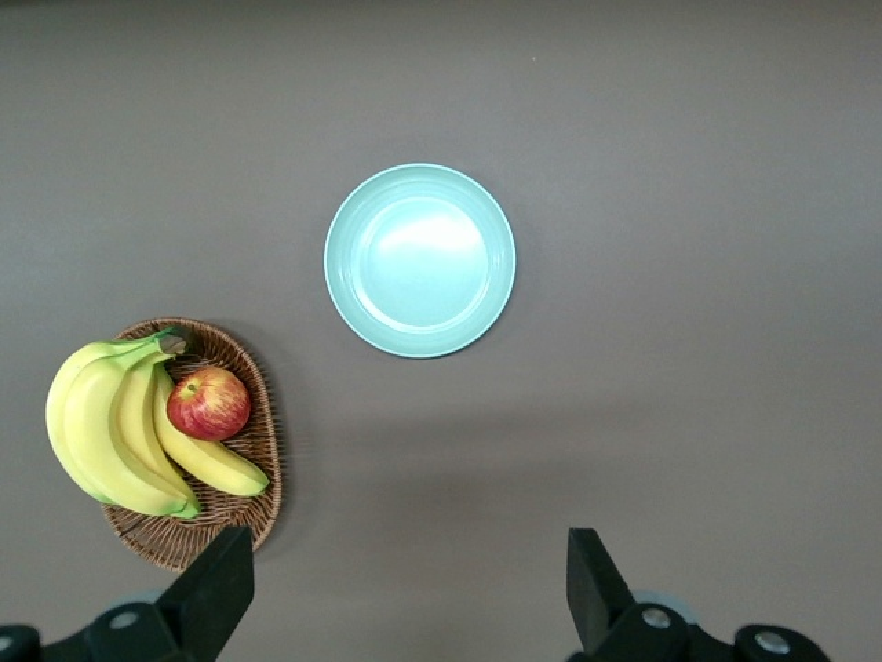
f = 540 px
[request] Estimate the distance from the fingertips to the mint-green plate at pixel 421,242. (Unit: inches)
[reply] 16.9 in
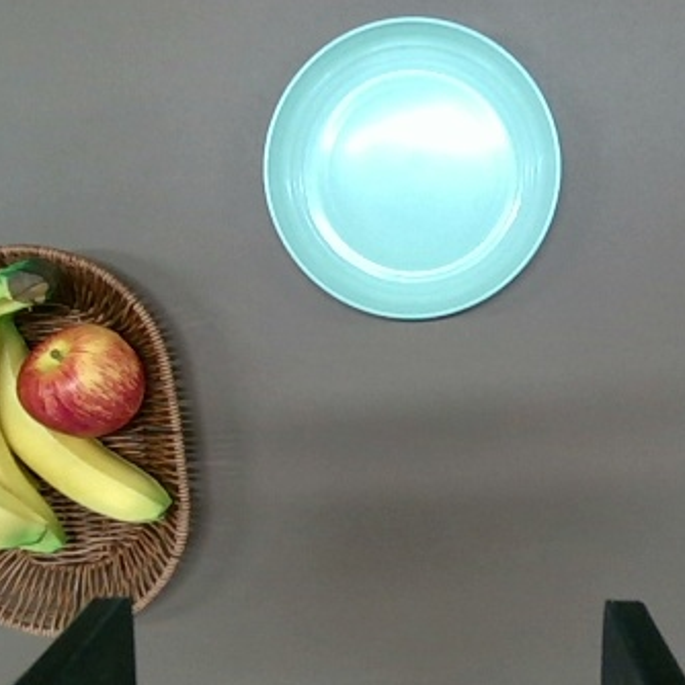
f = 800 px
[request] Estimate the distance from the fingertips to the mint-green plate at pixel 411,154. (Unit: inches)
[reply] 16.3 in
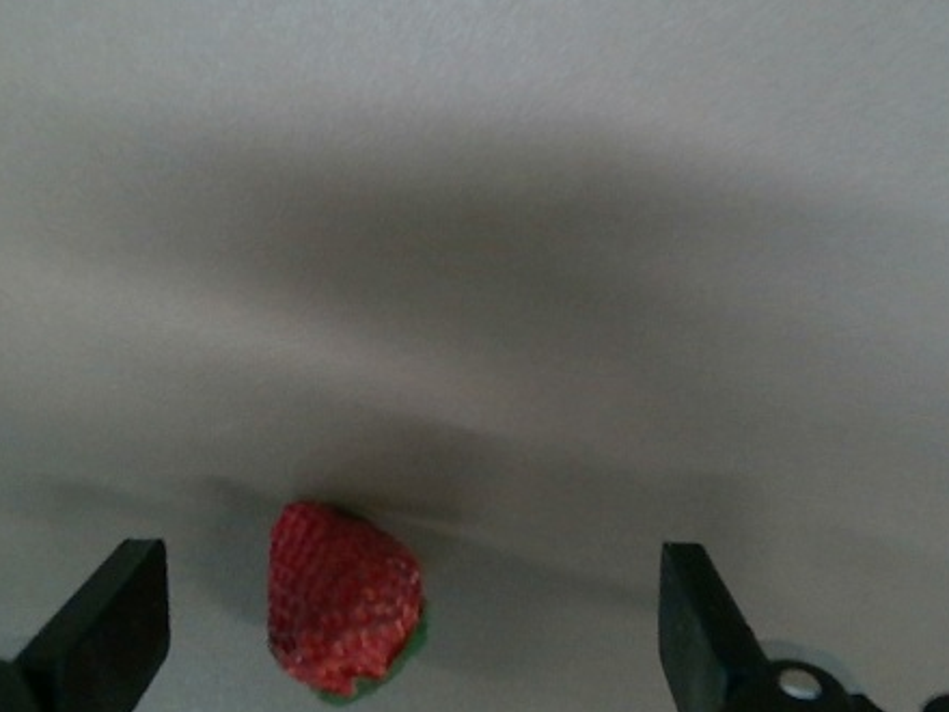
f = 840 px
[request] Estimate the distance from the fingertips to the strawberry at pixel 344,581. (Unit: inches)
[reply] 0.6 in
